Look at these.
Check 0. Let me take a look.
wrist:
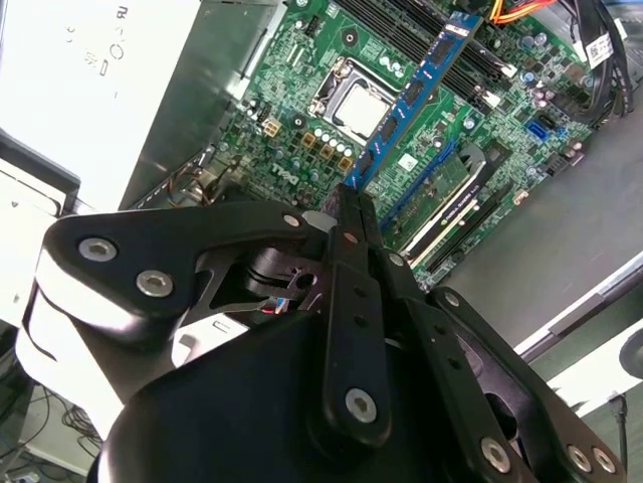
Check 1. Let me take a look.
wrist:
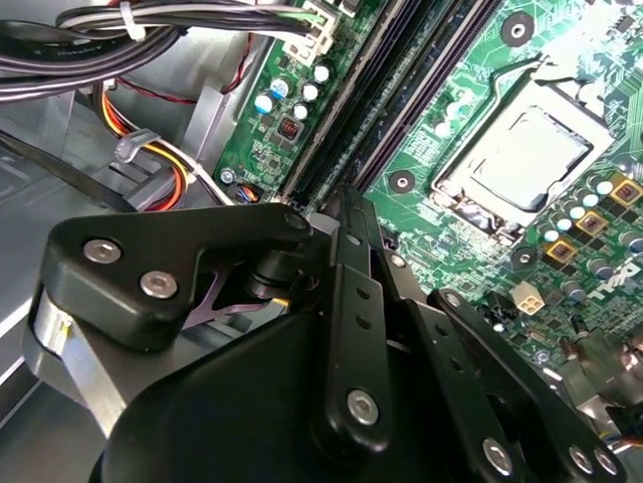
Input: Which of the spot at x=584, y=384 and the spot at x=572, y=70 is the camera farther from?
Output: the spot at x=584, y=384
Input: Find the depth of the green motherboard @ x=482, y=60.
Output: 15.8 centimetres
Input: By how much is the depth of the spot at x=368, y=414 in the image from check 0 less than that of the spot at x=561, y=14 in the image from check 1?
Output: 8.3 centimetres
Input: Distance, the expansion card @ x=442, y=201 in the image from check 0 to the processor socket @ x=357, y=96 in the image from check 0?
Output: 10.8 centimetres
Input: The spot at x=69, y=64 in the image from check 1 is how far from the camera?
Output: 11.9 centimetres
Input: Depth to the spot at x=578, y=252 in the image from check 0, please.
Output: 25.7 centimetres
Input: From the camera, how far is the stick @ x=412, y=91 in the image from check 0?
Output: 16.6 centimetres
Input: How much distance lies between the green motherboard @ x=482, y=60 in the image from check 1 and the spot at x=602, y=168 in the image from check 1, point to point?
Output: 7.3 centimetres
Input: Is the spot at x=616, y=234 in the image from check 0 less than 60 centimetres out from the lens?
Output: yep
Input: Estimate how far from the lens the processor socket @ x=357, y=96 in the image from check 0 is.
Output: 30.9 centimetres
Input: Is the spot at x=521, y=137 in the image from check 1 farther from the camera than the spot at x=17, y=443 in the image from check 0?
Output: nope
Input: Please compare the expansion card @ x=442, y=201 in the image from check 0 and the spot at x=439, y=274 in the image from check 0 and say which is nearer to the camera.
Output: the expansion card @ x=442, y=201 in the image from check 0
